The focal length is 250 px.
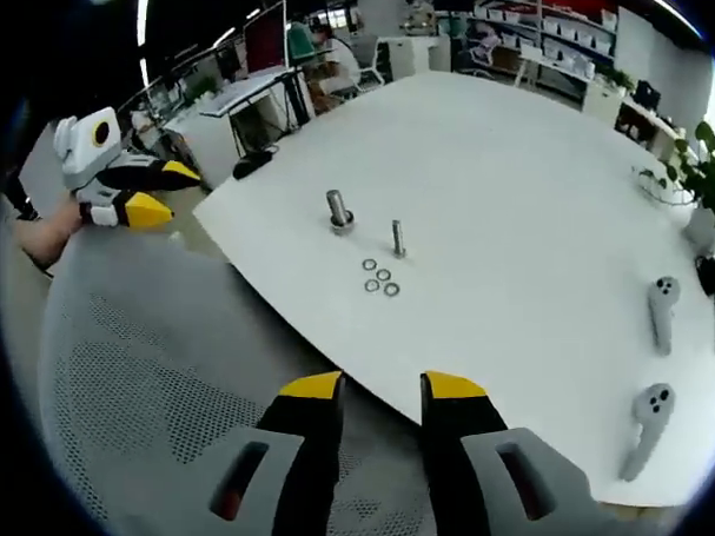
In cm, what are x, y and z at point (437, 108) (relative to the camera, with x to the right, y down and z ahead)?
(22.3, -45.6, 58.1)

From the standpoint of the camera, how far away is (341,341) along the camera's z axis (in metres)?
0.274

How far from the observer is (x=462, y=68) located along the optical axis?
2.876 meters

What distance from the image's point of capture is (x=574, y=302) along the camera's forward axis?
23.0 cm

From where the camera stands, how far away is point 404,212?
36.5 cm

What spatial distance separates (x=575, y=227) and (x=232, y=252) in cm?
58.3

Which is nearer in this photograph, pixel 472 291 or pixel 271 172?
pixel 472 291

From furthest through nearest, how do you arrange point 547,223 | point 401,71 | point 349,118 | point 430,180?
point 401,71 → point 349,118 → point 430,180 → point 547,223

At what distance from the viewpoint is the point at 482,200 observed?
35.1 cm

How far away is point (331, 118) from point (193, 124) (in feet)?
5.535

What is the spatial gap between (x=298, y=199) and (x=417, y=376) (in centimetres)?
35.4

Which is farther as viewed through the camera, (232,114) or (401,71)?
(401,71)

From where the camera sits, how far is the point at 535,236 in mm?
296

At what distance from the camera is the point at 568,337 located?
0.688 ft

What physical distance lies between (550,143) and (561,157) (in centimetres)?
6.9

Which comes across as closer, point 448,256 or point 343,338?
point 343,338

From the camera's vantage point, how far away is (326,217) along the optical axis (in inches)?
15.39

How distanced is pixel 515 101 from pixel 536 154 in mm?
409

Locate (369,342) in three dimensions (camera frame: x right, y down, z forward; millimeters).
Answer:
(13, 82, 267)

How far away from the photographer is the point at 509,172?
0.381 meters

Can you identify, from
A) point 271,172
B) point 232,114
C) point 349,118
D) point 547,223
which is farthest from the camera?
point 232,114

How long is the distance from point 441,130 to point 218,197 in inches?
21.96

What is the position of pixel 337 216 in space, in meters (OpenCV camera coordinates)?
(-0.028, -0.072, 0.342)
